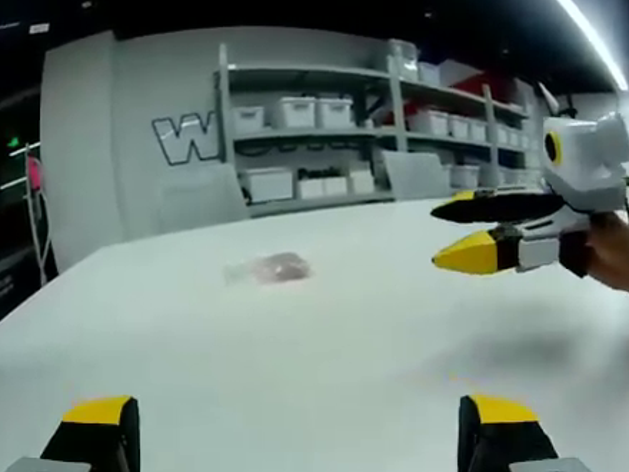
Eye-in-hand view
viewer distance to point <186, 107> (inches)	91.9
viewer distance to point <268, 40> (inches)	100.3
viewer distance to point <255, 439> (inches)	6.0
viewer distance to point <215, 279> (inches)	19.6
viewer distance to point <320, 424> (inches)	6.5
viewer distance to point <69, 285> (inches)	21.7
